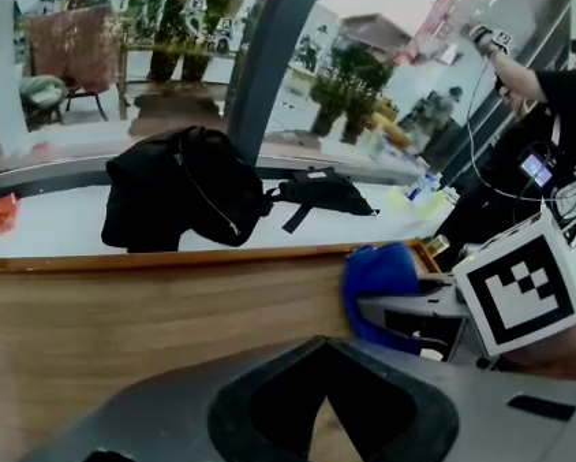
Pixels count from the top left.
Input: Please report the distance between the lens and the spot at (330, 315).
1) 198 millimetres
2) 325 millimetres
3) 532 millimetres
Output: 1
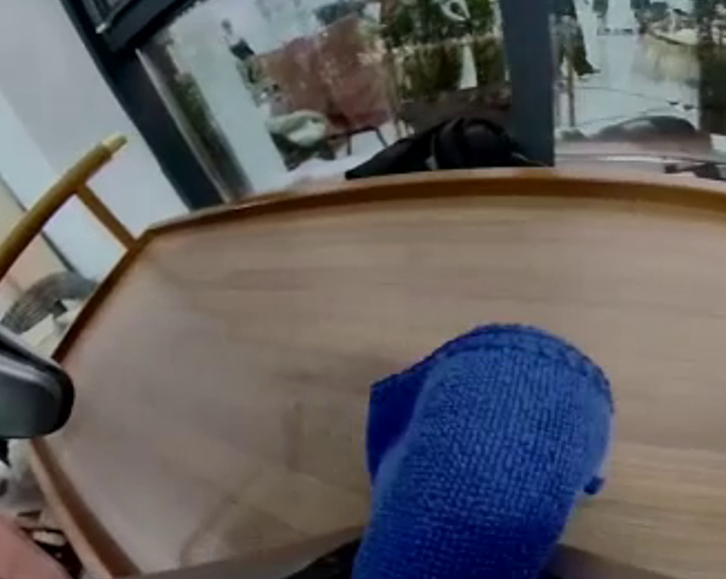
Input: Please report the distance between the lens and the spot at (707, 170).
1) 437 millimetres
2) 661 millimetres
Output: 1
